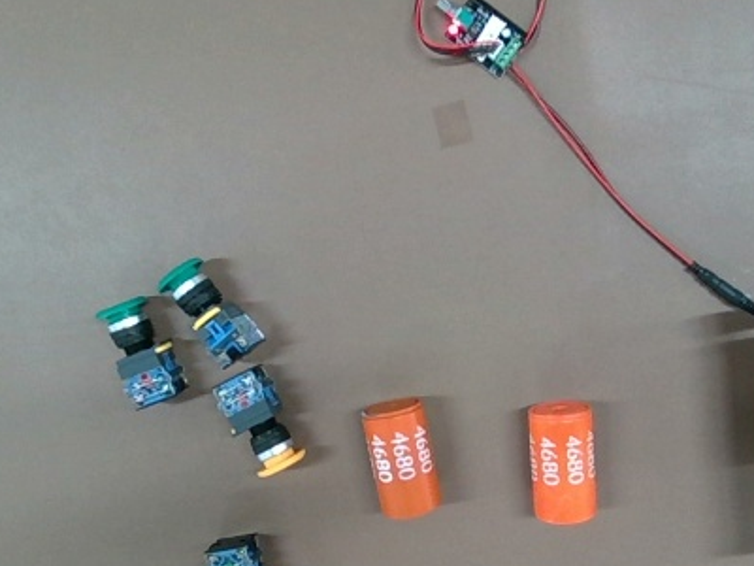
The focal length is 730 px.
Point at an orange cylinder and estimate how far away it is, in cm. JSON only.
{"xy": [394, 427], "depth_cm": 51.8}
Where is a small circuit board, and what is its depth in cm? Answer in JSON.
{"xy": [479, 21], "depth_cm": 50.2}
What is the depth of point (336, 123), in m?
0.526
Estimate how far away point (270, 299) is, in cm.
55.0
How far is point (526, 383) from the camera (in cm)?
55.0
